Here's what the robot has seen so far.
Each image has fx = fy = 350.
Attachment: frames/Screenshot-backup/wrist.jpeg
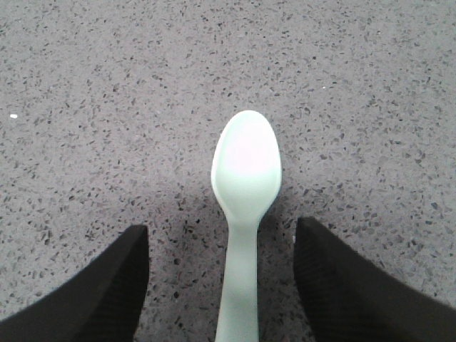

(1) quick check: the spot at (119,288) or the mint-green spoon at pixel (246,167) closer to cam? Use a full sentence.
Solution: Out of the spot at (119,288) and the mint-green spoon at pixel (246,167), closest to the camera is the spot at (119,288).
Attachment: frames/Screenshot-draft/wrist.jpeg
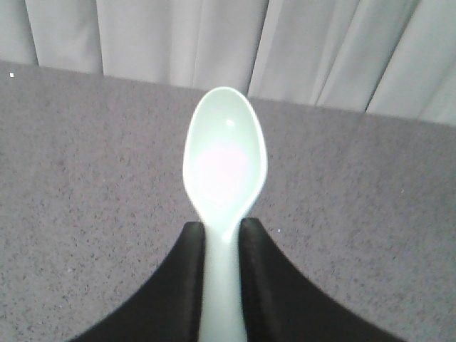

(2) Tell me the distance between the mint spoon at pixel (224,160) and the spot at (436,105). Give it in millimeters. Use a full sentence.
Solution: As the crow flies, the mint spoon at pixel (224,160) to the spot at (436,105) is 664mm.
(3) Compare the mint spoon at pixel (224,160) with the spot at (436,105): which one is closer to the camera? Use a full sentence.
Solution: Of the mint spoon at pixel (224,160) and the spot at (436,105), nearest the camera position is the mint spoon at pixel (224,160).
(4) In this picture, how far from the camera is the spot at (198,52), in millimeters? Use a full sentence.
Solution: The z-distance from the camera to the spot at (198,52) is 617mm.
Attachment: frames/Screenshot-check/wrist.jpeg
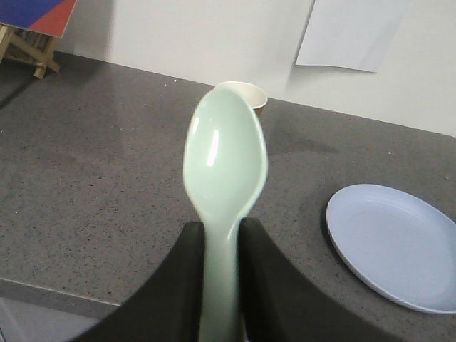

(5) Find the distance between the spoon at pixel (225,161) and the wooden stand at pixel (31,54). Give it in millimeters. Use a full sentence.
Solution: The direct distance between the spoon at pixel (225,161) and the wooden stand at pixel (31,54) works out to 670mm.
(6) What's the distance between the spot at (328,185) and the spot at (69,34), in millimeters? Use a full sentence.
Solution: As the crow flies, the spot at (328,185) to the spot at (69,34) is 686mm.
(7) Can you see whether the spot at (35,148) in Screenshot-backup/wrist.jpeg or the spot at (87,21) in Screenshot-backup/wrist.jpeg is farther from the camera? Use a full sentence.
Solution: Seen from the camera, of the spot at (35,148) in Screenshot-backup/wrist.jpeg and the spot at (87,21) in Screenshot-backup/wrist.jpeg the further one is the spot at (87,21) in Screenshot-backup/wrist.jpeg.
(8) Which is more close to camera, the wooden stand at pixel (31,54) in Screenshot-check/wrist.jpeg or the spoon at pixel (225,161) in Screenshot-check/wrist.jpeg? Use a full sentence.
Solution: Of the wooden stand at pixel (31,54) in Screenshot-check/wrist.jpeg and the spoon at pixel (225,161) in Screenshot-check/wrist.jpeg, the shallower in depth is the spoon.
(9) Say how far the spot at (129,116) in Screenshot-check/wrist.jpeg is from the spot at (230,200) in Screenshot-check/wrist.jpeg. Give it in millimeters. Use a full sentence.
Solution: The Euclidean distance from the spot at (129,116) in Screenshot-check/wrist.jpeg to the spot at (230,200) in Screenshot-check/wrist.jpeg measures 583mm.
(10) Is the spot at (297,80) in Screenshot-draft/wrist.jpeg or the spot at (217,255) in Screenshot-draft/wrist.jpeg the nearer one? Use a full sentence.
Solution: Of the spot at (297,80) in Screenshot-draft/wrist.jpeg and the spot at (217,255) in Screenshot-draft/wrist.jpeg, the shallower in depth is the spot at (217,255) in Screenshot-draft/wrist.jpeg.
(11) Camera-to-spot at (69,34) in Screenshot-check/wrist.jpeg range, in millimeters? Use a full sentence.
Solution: In camera coordinates, the spot at (69,34) in Screenshot-check/wrist.jpeg has a depth of 845mm.
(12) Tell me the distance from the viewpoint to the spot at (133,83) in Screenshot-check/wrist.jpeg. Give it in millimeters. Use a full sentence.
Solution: The camera sees the spot at (133,83) in Screenshot-check/wrist.jpeg at a depth of 807mm.
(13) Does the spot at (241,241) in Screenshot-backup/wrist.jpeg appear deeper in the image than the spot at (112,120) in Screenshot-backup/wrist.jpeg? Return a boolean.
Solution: False
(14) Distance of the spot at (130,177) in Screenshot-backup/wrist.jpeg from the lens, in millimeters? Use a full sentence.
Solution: The range from the camera to the spot at (130,177) in Screenshot-backup/wrist.jpeg is 169mm.
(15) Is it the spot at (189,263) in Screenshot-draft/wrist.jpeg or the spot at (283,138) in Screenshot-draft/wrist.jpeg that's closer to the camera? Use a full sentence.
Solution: Comparing how far the spot at (189,263) in Screenshot-draft/wrist.jpeg and the spot at (283,138) in Screenshot-draft/wrist.jpeg are from the camera, the nearer is the spot at (189,263) in Screenshot-draft/wrist.jpeg.
